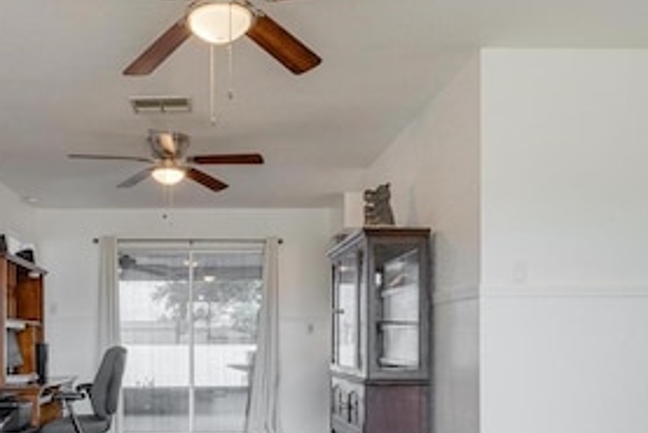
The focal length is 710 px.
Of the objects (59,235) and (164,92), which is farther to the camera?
(59,235)

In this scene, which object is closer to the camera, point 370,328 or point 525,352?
point 525,352

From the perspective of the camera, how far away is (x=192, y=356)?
23.9 feet

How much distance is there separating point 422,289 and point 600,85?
4.45ft

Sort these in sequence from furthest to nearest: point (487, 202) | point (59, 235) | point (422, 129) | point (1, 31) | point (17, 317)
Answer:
point (59, 235)
point (17, 317)
point (422, 129)
point (487, 202)
point (1, 31)

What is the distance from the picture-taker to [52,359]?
6.99m

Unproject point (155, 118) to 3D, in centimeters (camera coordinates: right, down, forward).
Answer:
(-106, -60, 443)

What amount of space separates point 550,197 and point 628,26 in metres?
0.79

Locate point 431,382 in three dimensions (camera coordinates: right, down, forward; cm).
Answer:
(62, 99, 419)

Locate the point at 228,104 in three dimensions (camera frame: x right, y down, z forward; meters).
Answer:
(-0.58, -0.64, 4.26)

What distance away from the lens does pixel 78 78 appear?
3700 mm

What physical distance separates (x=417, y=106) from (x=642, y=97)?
1194 millimetres

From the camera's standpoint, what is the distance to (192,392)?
7215 mm

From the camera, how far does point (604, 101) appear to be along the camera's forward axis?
3825mm

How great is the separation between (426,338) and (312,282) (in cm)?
341

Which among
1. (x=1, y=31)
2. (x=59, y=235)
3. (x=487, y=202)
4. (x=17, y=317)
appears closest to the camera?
(x=1, y=31)

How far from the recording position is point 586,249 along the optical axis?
146 inches

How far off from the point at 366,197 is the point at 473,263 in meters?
1.44

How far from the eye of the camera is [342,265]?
16.9 feet

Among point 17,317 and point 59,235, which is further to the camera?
point 59,235

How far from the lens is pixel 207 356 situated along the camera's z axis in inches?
287

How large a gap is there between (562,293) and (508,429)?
71 cm

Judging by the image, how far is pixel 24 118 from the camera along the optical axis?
4.29 meters
